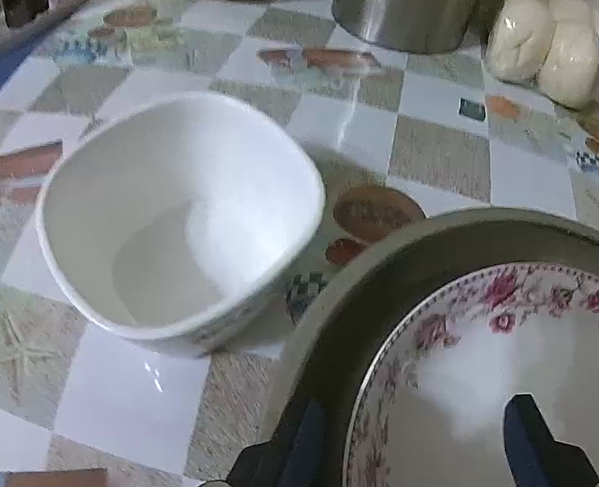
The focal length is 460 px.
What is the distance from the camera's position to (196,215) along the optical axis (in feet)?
0.782

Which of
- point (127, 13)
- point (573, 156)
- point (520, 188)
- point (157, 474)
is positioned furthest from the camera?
point (127, 13)

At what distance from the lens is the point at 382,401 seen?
145mm

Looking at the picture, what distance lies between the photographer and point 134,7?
14.37 inches

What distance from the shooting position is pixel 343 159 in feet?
0.884

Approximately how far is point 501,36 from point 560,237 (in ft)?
0.691

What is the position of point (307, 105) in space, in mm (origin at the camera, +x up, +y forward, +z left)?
(92, 296, -2)

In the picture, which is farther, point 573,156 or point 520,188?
point 573,156

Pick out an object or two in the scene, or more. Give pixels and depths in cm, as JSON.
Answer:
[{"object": "square bowl", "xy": [181, 217], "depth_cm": 23.7}, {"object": "steel pan", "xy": [335, 298], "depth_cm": 15.5}, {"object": "flowered plate", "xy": [484, 373], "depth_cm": 16.8}]

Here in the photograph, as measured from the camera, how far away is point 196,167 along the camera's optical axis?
0.227 meters

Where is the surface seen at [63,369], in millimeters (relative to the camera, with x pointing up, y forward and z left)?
(-54, 190, 116)

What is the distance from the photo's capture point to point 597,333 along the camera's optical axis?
17.2 centimetres

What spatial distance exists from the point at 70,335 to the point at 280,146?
0.133 metres

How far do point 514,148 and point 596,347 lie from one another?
6.67 inches

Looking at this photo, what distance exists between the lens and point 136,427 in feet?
0.587

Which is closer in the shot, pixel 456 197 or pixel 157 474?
pixel 157 474

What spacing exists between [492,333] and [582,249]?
6.1cm

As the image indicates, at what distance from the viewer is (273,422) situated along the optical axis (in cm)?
12.9
